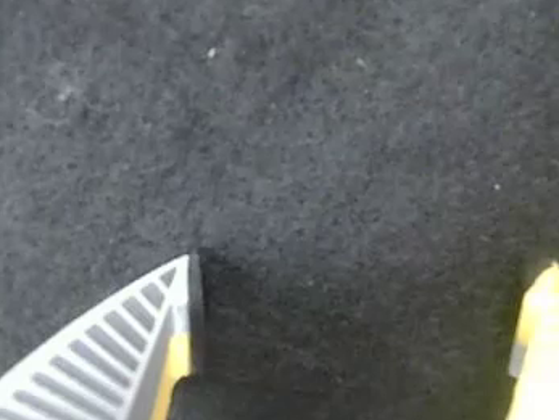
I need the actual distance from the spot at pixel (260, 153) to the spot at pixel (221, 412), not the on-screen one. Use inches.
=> Around 2.0 inches.
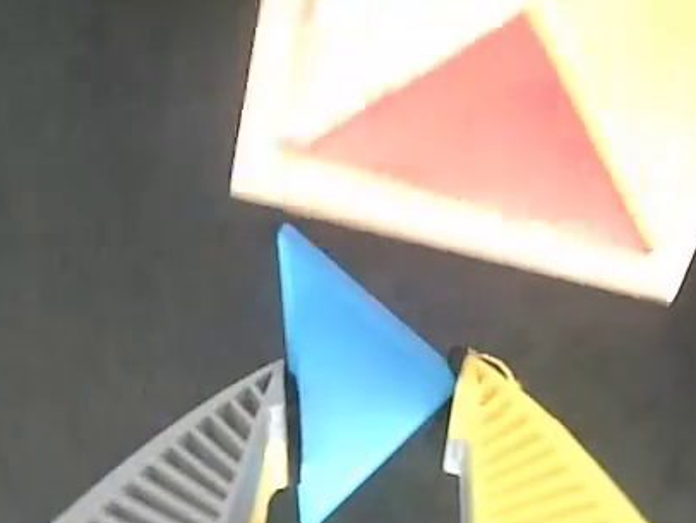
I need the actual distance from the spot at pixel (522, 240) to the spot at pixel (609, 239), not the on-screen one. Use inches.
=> Around 0.9 inches.
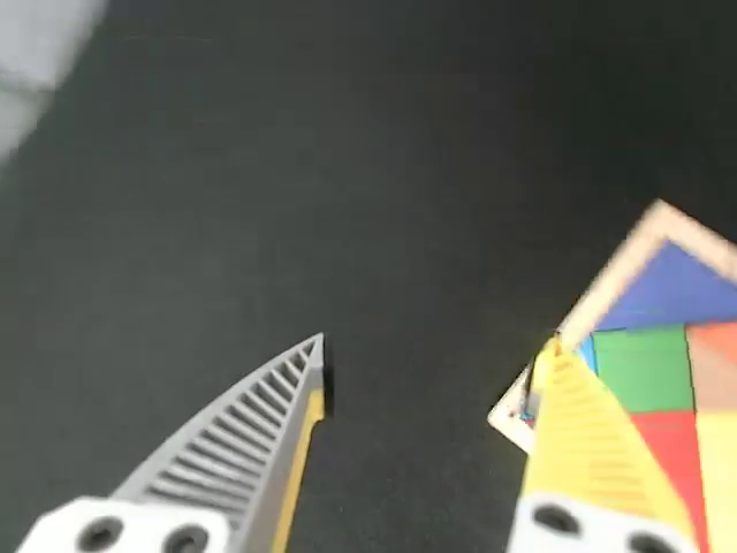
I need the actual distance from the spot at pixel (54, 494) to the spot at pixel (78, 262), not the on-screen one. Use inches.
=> Around 5.8 inches.
